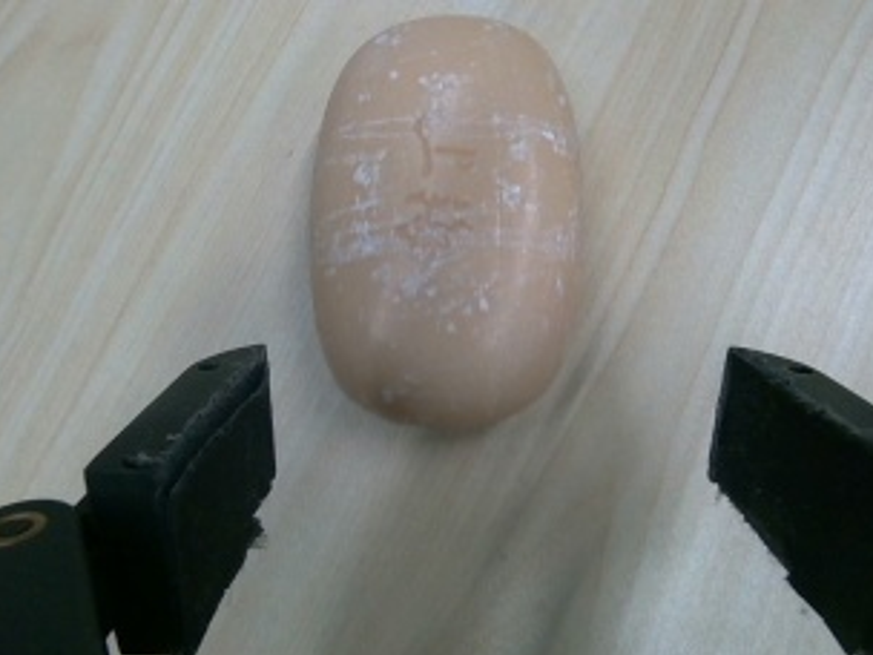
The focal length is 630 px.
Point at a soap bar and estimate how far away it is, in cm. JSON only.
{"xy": [446, 168], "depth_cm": 12.3}
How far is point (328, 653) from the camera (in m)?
0.14
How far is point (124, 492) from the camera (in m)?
0.07
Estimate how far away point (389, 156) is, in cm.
12.5
